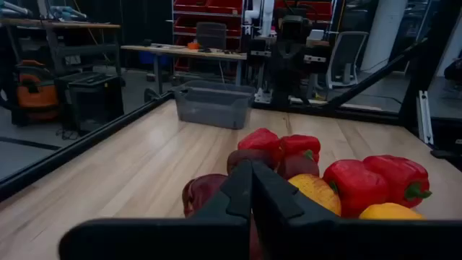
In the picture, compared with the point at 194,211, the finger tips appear higher.
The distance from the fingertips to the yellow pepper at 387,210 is 0.215 m.
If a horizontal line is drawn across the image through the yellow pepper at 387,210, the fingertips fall above it.
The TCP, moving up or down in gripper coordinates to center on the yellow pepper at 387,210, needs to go 0.106 m down.
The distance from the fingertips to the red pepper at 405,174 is 0.304 m.
